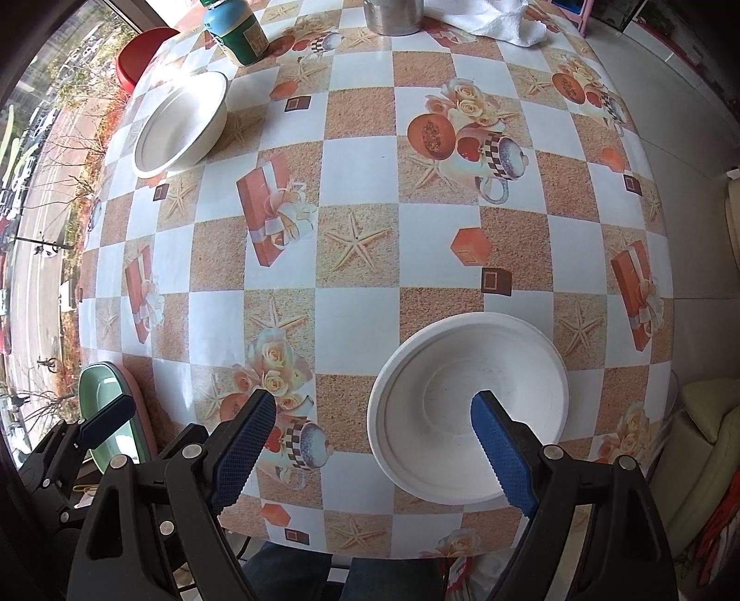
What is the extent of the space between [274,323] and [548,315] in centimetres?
21.6

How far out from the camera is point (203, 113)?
0.215 metres

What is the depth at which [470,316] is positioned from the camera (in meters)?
0.151

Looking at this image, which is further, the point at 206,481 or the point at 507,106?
the point at 507,106

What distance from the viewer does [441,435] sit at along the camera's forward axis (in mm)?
200

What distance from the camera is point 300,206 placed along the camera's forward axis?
212 millimetres

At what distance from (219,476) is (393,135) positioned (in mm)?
250

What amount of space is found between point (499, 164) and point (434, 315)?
140mm

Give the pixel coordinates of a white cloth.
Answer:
(499, 24)

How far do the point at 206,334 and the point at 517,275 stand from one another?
26.1cm

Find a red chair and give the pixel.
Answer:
(139, 52)

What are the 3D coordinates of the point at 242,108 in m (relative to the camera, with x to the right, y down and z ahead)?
(-0.137, -0.218, 0.218)

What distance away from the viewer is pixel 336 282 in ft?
0.687

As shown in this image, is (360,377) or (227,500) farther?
(360,377)

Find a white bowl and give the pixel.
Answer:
[467, 407]

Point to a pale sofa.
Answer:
[702,416]

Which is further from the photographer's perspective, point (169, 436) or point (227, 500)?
point (169, 436)

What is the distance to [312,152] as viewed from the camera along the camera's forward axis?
0.211m

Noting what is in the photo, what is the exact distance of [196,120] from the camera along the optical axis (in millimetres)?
220

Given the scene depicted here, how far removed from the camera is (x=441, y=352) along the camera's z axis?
0.624 feet

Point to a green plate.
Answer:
(100,384)

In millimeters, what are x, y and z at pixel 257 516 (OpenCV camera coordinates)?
(-115, 201, 217)

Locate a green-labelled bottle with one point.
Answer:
(240, 32)
